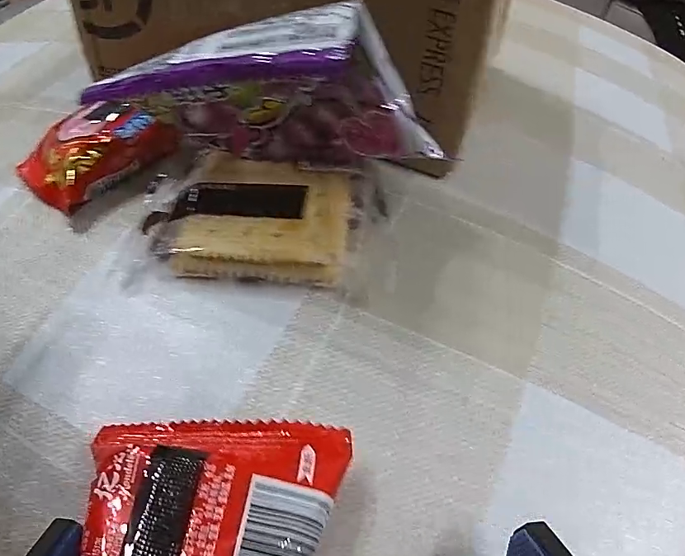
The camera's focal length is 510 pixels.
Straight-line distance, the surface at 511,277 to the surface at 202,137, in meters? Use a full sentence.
The surface at 511,277 and the surface at 202,137 are 0.134 m apart.
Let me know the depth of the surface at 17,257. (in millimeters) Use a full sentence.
The depth of the surface at 17,257 is 187 mm.
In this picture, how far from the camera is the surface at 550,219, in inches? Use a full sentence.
The range from the camera to the surface at 550,219 is 8.8 in.
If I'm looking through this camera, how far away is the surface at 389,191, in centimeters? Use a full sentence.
From the viewpoint of this photo, the surface at 389,191 is 22.2 cm away.
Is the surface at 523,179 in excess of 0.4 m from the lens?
no
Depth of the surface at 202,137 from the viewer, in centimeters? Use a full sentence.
From the lens, the surface at 202,137 is about 19.3 cm away.
